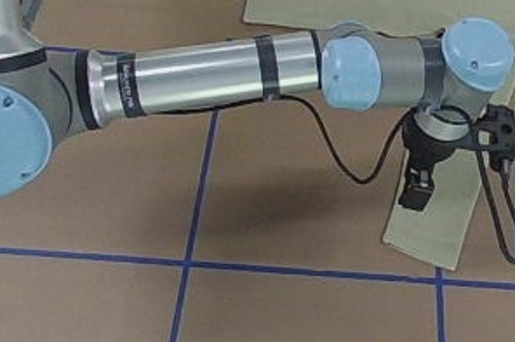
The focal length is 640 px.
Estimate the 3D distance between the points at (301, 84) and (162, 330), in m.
0.46
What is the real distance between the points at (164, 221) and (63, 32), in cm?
48.0
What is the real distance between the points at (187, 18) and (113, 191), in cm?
39.5
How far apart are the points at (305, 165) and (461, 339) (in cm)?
37.3
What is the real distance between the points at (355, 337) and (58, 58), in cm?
58.6
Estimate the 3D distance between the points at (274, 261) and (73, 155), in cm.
40.7
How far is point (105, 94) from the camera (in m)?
0.74
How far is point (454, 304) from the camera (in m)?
0.98
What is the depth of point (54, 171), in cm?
111.5
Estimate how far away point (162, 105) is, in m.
0.76
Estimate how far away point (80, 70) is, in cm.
73.1
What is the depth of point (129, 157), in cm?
112.9
